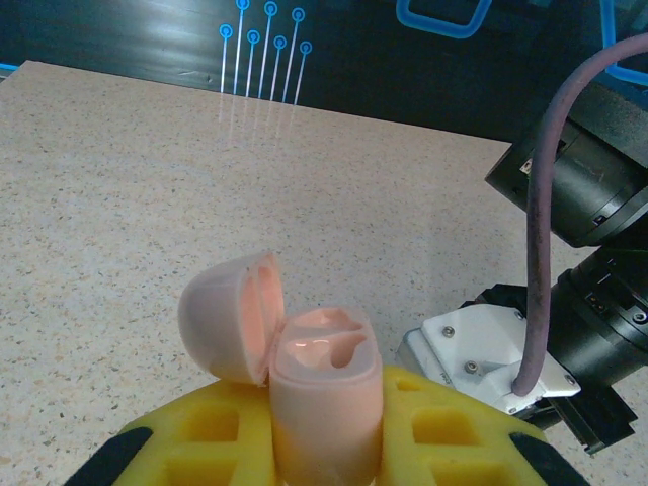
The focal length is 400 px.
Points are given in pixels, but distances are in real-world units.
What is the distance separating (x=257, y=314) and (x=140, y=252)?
11.78 inches

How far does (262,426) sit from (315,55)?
0.587m

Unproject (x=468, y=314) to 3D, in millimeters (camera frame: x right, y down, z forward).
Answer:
(77, 38, 210)

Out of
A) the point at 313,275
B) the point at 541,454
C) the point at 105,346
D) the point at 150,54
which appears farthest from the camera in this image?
the point at 150,54

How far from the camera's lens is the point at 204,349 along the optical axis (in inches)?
2.61

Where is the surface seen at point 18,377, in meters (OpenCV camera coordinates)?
(-0.191, 0.084, 0.244)

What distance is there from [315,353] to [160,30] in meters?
0.584

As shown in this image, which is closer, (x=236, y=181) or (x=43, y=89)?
(x=236, y=181)

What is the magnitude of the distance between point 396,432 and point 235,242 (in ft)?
1.064

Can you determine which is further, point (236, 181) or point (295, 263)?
point (236, 181)

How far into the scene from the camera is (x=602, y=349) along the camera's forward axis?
7.65 inches

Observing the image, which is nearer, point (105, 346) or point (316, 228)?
point (105, 346)

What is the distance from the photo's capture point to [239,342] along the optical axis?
64mm

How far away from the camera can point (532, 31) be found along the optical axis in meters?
0.581

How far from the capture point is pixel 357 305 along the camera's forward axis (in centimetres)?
35.0

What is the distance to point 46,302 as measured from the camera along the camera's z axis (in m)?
0.284

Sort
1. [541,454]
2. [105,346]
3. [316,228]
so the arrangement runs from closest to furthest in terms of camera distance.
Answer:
[541,454] < [105,346] < [316,228]

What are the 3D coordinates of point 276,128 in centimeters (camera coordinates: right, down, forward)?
(-6.5, -15.8, 54.4)

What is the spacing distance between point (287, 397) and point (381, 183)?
0.460 m

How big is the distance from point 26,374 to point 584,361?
1.069 ft

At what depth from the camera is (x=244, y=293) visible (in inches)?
2.74

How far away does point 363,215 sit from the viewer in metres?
0.448

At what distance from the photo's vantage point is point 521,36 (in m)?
0.584
